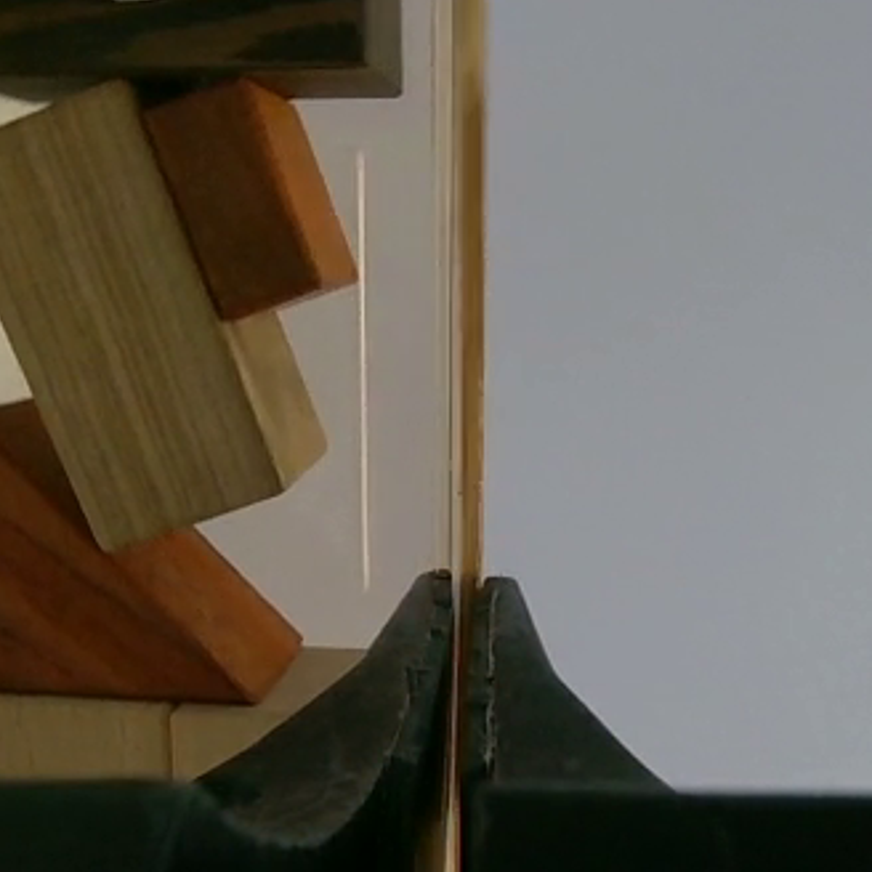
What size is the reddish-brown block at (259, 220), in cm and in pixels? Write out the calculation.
Real size ≈ 2.8 cm
Opposite edges: (210, 89), (290, 301)
Apparent size = √((290 - 210)² + (301 - 89)²) = 227 px
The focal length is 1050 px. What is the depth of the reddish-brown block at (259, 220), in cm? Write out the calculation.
Distance from the camera = focal length × real size / apparent size = 1050 × 2.8 / 227 = 13.0 cm
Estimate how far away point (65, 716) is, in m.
0.159
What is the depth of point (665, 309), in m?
0.581
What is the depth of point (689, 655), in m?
0.672
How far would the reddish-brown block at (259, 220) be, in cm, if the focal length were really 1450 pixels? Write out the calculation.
Distance from the camera = focal length × real size / apparent size = 1450 × 2.8 / 227 = 17.9 cm
